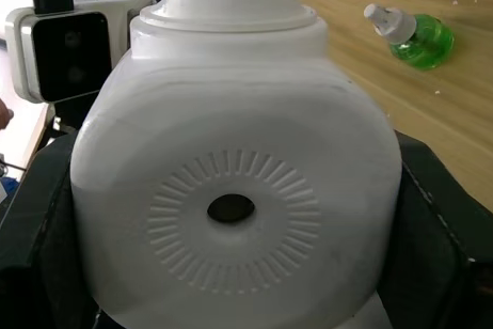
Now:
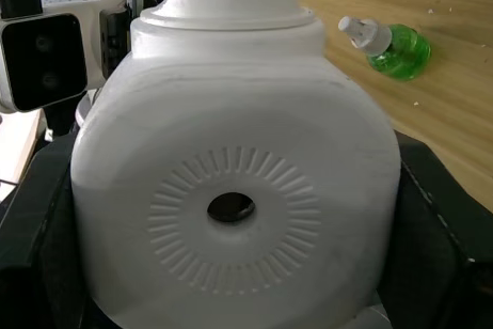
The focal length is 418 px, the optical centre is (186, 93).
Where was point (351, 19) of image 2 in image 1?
[377, 7]
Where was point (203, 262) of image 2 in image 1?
moved
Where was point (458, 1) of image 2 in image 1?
out of view
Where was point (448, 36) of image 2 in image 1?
[472, 27]
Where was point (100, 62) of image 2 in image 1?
hidden
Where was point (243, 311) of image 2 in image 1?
moved
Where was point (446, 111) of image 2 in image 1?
[468, 99]
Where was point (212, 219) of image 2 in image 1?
on the gripper
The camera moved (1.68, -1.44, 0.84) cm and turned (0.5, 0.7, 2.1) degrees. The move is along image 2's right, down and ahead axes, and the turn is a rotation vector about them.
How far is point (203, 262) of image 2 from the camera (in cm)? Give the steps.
In image 1: it moved, so can't triangulate
Depth by eye ≈ 7.3 cm
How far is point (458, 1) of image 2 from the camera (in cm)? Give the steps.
In image 1: out of view, so can't triangulate
Depth by eye ≈ 34.1 cm
